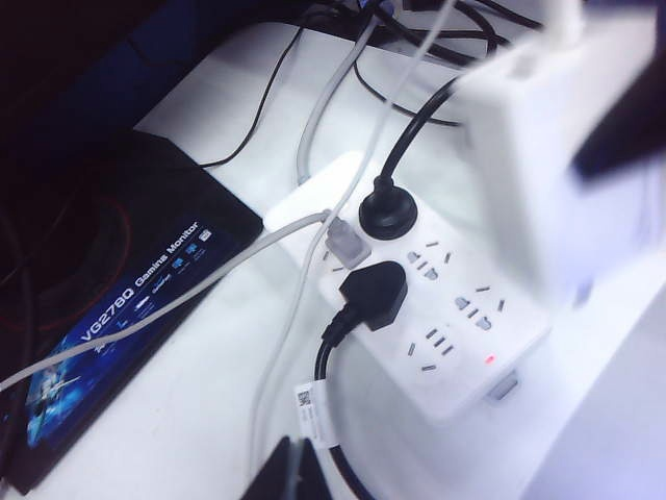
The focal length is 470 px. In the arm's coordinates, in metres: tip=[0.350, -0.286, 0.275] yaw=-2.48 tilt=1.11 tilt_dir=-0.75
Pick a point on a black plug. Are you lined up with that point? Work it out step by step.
Black plug: at (373, 291)
Spot straight below the gripper: below the picture
Offset right in the picture: about -0.016 m
Offset up in the picture: about 0.109 m
Picture right, in the arm's axes = (cos(yaw), sin(yaw)) = (cos(-2.48), sin(-2.48)) = (-0.789, -0.614)
Picture up, in the arm's axes = (-sin(yaw), cos(yaw)) = (0.614, -0.789)
Move = offset right * picture right + offset up * picture up = -0.016 * (-0.789, -0.614) + 0.109 * (0.614, -0.789) = (0.080, -0.076) m
New position = tip + move = (0.350, -0.286) + (0.080, -0.076) = (0.430, -0.362) m
Distance to move = sqrt(0.080^2 + (-0.076)^2) = 0.110 m
Lined up (within 0.02 m)? 0.110 >= 0.02, so no
